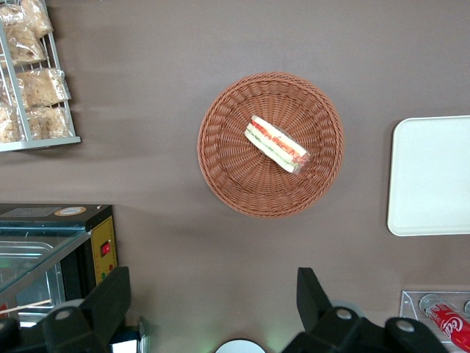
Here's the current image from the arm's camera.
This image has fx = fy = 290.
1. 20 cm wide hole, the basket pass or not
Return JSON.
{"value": false}
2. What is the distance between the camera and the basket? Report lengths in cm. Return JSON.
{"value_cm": 63.4}
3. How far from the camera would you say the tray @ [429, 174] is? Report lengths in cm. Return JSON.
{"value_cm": 62.6}
